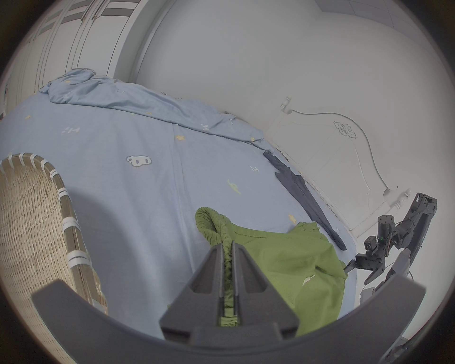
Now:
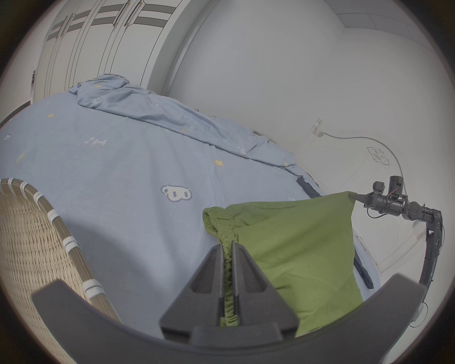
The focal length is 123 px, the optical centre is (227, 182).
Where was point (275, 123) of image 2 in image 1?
[245, 103]
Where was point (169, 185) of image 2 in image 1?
[133, 155]
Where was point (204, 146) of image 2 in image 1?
[168, 125]
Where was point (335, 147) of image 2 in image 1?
[303, 123]
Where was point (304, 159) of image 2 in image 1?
[274, 135]
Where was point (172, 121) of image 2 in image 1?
[137, 105]
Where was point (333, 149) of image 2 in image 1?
[301, 125]
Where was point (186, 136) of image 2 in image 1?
[150, 117]
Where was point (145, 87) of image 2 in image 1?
[112, 76]
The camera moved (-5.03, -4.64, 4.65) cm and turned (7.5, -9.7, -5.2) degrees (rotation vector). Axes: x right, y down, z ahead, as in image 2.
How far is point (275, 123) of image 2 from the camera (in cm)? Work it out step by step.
Match in image 1: (245, 103)
Lens distortion: too large to triangulate
Estimated depth ≈ 156.2 cm
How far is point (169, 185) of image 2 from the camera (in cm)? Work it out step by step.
Match in image 1: (133, 155)
Lens distortion: too large to triangulate
Estimated depth ≈ 20.6 cm
